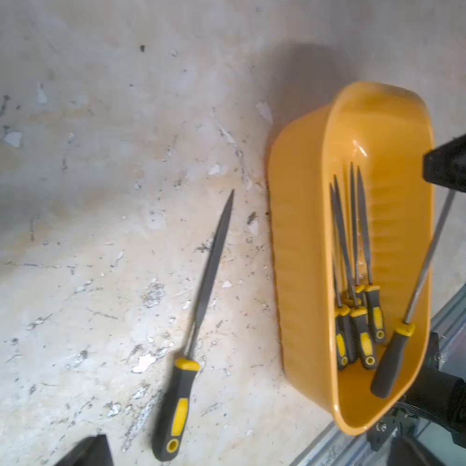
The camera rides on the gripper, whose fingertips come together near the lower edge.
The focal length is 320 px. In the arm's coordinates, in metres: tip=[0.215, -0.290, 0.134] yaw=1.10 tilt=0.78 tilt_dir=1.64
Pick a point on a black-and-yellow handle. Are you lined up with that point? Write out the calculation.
Black-and-yellow handle: at (174, 413)
Where the gripper would land if lowered straight down: (121, 346)
Gap right in the picture: about 0.026 m
Gap up in the picture: about -0.045 m
Picture right, in the arm's axes = (cos(yaw), sin(yaw)) = (cos(1.10), sin(1.10)) = (0.454, 0.891)
Picture up, in the arm's axes = (-sin(yaw), cos(yaw)) = (-0.891, 0.454)
Move = gap right * picture right + gap up * picture up = 0.026 * (0.454, 0.891) + (-0.045) * (-0.891, 0.454) = (0.052, 0.003) m
Target = tip + move = (0.215, -0.290) + (0.052, 0.003) = (0.267, -0.287) m
Length of the move = sqrt(0.052^2 + 0.003^2) = 0.052 m
Lined up (within 0.02 m)? 0.052 >= 0.02, so no
